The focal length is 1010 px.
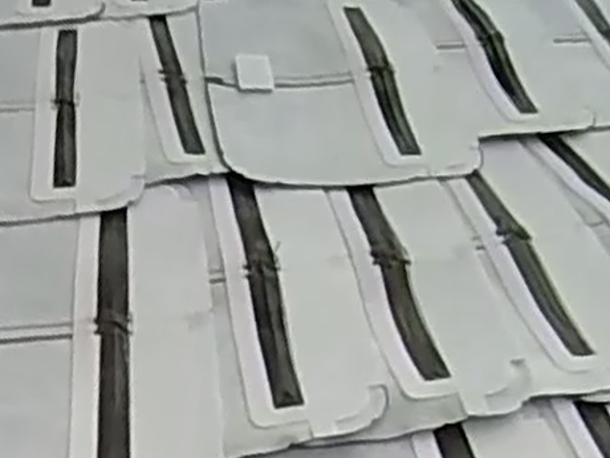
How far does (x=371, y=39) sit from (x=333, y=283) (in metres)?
0.195

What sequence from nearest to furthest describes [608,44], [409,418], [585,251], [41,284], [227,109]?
[409,418]
[41,284]
[585,251]
[227,109]
[608,44]

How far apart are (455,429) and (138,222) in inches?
6.51

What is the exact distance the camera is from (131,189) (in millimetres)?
449

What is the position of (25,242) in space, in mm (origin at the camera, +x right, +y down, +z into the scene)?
(-118, 6, 424)

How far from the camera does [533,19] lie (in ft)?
2.032

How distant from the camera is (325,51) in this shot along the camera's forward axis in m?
0.549

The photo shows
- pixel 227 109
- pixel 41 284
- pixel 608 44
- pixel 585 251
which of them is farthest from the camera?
pixel 608 44

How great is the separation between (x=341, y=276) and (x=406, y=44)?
0.659ft

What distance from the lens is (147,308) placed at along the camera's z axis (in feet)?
1.292

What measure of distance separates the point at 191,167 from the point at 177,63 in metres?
0.096

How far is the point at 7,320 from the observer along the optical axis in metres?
0.386

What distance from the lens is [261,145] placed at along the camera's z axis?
475 mm

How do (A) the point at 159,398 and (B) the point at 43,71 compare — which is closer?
(A) the point at 159,398

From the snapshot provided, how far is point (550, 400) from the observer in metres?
0.374

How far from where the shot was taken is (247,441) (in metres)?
0.345

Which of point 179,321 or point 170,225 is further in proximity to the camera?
point 170,225

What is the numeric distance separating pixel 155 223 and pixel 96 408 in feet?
0.339

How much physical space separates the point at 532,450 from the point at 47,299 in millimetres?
192

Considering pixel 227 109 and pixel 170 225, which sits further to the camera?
pixel 227 109

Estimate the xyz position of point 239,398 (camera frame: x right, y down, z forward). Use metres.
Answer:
(-0.024, 0.061, 0.361)

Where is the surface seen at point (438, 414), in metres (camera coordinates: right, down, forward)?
(0.048, 0.066, 0.359)

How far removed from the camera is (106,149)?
47.3 centimetres
